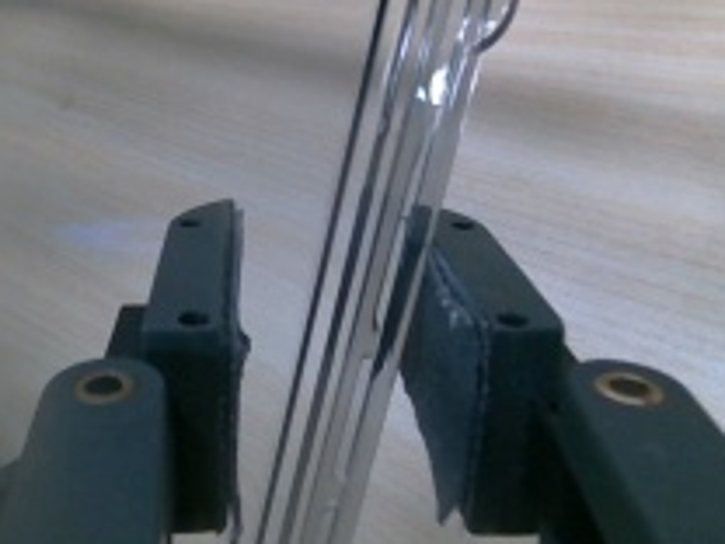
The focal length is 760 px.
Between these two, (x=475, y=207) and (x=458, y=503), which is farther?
(x=475, y=207)

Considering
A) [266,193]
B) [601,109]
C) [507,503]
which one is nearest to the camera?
[507,503]

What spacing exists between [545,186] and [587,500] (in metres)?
0.100

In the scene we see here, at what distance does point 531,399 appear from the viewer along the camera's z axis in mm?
77

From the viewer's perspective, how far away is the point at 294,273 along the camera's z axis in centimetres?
17.2

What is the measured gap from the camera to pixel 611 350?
0.139m

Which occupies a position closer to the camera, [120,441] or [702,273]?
[120,441]

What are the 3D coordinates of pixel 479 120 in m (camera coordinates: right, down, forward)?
(0.025, -0.033, 0.170)

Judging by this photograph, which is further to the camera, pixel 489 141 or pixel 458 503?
pixel 489 141

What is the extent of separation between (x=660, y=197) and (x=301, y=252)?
2.89 inches

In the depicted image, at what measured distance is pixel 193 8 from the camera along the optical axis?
0.224m

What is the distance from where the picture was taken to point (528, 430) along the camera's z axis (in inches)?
3.04

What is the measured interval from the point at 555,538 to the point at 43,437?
4.6 centimetres

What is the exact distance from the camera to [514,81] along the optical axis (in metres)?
0.171

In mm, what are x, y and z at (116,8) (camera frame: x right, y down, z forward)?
(-81, -88, 238)

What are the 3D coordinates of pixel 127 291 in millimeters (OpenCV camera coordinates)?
(-60, 5, 189)

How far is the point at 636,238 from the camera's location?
14.6 centimetres

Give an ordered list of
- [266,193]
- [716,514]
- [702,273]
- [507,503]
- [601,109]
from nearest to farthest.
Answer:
[716,514] → [507,503] → [702,273] → [601,109] → [266,193]

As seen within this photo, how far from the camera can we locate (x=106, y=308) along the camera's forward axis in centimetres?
18.8

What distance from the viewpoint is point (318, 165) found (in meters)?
0.179

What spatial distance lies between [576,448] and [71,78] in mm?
210

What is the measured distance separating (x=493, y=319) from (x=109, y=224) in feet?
0.483
